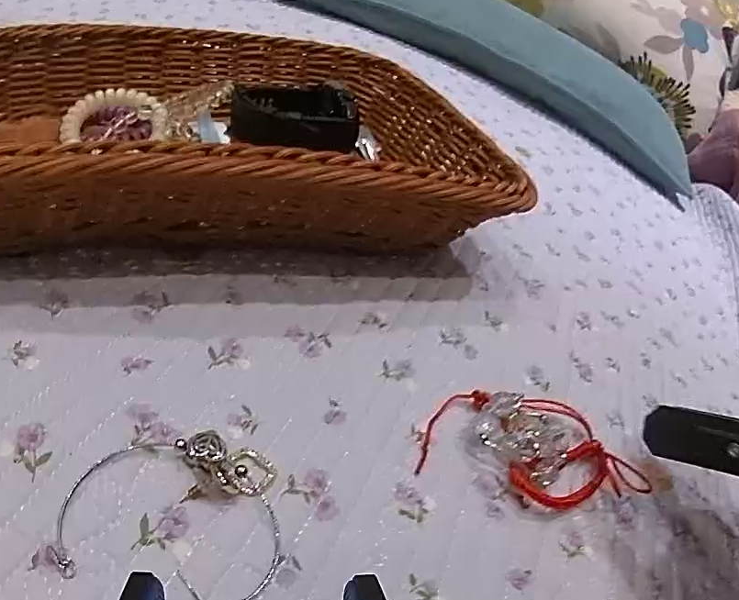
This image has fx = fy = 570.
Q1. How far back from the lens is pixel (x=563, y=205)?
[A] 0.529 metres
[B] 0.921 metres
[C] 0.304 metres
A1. A

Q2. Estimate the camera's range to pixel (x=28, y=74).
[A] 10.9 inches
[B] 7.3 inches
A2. A

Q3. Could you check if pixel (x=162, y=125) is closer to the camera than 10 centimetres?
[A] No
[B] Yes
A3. A

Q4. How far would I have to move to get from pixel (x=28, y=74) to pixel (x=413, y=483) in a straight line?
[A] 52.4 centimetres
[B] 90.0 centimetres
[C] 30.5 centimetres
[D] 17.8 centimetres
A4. C

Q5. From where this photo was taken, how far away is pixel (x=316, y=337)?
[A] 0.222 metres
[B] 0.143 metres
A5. A

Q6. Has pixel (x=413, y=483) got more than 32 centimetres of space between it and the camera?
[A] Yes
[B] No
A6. B

